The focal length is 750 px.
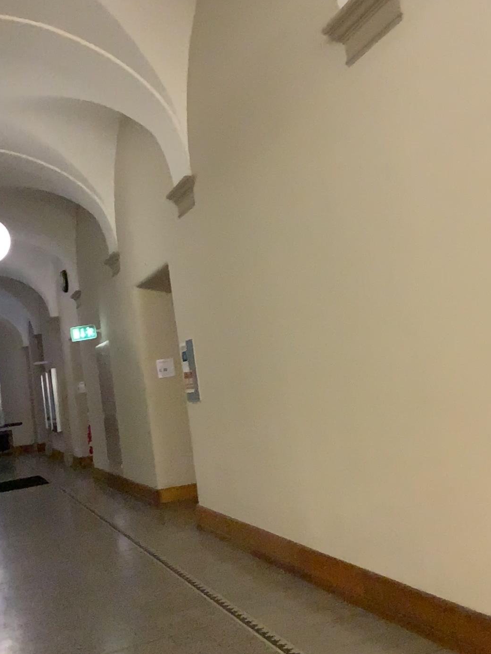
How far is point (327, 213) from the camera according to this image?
14.5ft

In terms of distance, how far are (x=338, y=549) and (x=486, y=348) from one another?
202 centimetres

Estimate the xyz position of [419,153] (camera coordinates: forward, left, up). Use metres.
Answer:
(3.52, -0.83, 0.82)

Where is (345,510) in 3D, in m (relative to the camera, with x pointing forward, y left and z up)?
(4.61, -0.60, -1.11)

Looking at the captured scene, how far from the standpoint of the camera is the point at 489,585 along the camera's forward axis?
3.38 metres

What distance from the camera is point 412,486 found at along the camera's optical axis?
154 inches

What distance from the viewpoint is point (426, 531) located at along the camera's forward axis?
382 cm

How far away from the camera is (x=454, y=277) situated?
3387 mm

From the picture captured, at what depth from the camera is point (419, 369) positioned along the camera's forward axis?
3.74 metres

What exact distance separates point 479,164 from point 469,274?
1.57 ft

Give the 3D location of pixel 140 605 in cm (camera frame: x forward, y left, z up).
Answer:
(490, 67, -178)

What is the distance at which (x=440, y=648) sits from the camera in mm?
3674

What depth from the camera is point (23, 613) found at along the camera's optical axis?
498 centimetres

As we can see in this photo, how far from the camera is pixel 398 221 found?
375cm
